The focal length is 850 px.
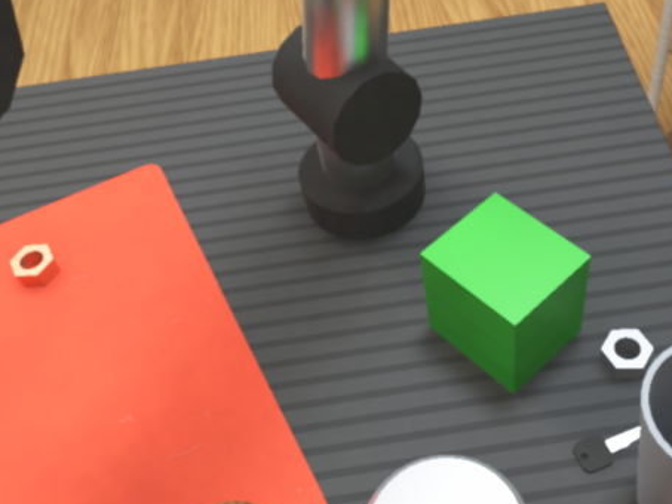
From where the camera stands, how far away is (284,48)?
523 millimetres

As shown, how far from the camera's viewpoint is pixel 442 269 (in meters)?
0.461

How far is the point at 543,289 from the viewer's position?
1.450 feet

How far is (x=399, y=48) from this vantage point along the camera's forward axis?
702 mm

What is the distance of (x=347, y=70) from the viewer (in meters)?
0.490

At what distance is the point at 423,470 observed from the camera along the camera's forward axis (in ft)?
1.411

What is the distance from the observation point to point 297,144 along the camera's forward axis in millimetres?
648

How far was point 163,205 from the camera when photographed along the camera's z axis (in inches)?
24.72
